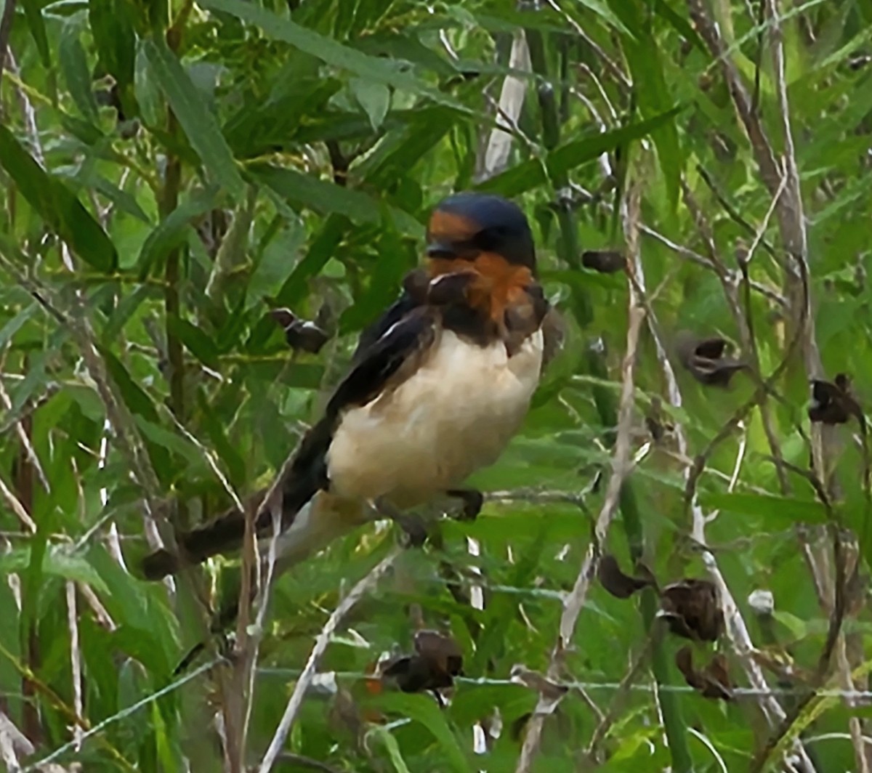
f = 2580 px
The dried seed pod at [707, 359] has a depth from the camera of 61.5 centimeters.
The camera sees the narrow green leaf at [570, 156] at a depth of 66.5 centimeters.
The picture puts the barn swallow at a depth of 71.1 centimeters.
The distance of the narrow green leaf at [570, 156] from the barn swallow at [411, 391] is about 8.7 centimeters.
